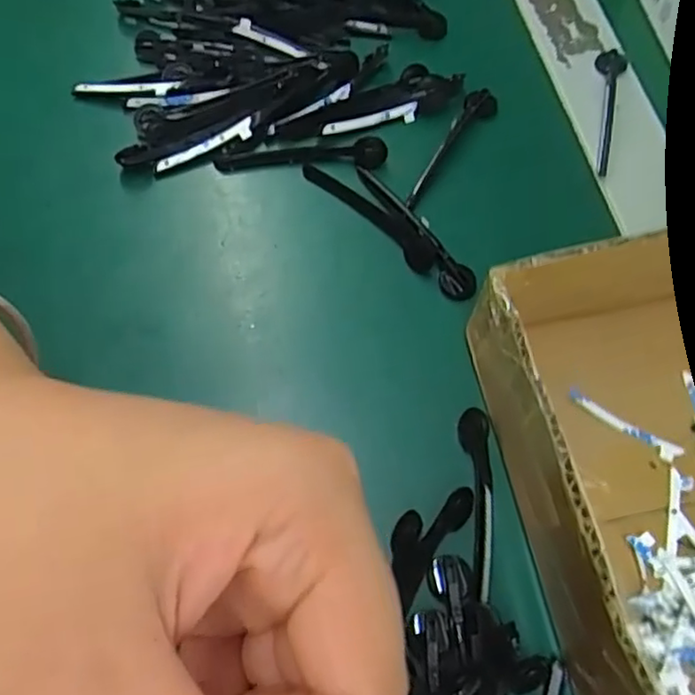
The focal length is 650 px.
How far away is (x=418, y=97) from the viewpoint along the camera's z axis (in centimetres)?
29.2

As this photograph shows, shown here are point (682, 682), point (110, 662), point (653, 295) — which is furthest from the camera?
point (653, 295)

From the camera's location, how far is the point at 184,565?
11.3 cm

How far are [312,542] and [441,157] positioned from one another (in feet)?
0.694

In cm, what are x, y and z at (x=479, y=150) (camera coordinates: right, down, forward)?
(5.9, -8.9, 29.3)

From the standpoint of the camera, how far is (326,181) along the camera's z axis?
0.923ft

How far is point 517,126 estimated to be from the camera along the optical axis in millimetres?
298

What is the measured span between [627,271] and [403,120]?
0.412ft

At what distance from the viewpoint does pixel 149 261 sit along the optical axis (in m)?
0.273

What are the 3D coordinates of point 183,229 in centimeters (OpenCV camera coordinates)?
(-7.0, -5.0, 27.6)

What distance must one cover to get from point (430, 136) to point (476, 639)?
20.3cm

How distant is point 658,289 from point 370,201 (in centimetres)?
11.9

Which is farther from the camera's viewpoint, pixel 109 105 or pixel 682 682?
pixel 109 105

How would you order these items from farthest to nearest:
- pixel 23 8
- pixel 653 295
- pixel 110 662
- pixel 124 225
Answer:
pixel 23 8, pixel 124 225, pixel 653 295, pixel 110 662

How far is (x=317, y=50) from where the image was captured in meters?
0.302

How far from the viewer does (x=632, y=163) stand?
29.5 centimetres

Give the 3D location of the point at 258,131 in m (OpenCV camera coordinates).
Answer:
(-0.039, -0.095, 0.285)

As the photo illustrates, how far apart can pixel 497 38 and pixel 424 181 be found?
93 millimetres

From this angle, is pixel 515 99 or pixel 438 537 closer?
pixel 438 537

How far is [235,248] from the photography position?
27.1 centimetres

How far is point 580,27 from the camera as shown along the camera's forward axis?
0.321 metres

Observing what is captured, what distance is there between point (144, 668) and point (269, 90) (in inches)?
9.79

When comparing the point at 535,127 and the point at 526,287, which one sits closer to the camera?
the point at 526,287
